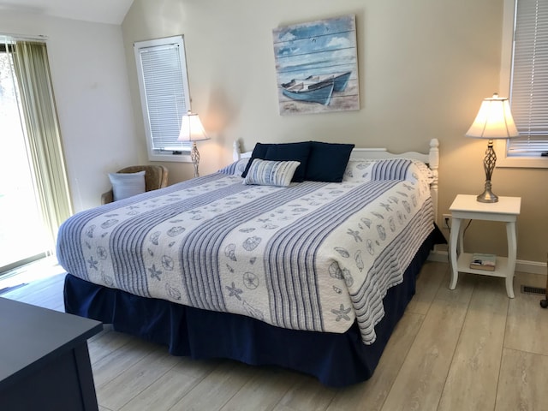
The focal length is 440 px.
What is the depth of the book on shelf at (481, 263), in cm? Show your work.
Endpoints: (471, 260), (496, 264)
Real size ≈ 17.2 cm
Size in the image = √((496 - 471)² + (264 - 260)²) = 25 px
Depth = focal length · real size / size in the image = 440 · 17.2 / 25 = 302.7 cm
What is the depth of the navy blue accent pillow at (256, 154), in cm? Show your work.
Endpoints: (261, 143), (245, 177)
Real size ≈ 32.5 cm
Size in the image = √((261 - 245)² + (177 - 143)²) = 38 px
Depth = focal length · real size / size in the image = 440 · 32.5 / 38 = 376.3 cm
